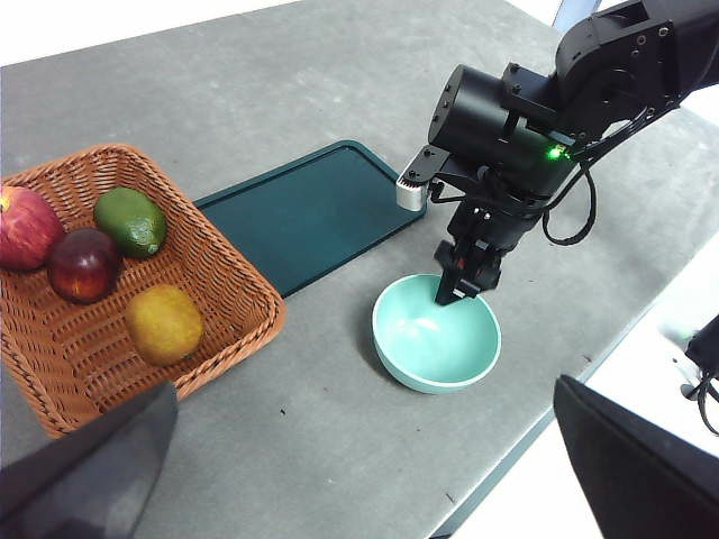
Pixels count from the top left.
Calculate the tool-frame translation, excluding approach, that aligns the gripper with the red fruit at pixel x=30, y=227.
0.294 metres to the left; 0.050 metres down
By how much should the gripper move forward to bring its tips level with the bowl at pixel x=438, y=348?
Approximately 0.344 metres
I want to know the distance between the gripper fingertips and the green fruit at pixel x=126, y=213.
Approximately 0.431 metres
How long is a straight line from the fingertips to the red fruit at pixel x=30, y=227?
Approximately 0.442 metres
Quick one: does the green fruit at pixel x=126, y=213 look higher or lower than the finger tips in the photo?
Higher
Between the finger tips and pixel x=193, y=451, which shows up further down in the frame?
Pixel x=193, y=451
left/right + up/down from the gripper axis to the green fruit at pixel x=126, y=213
0.228 metres to the left; 0.048 metres down
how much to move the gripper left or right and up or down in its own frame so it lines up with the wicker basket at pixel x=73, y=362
0.251 metres to the left; 0.155 metres down
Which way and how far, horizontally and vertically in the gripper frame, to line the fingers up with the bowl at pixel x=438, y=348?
0.069 metres to the right; 0.181 metres down
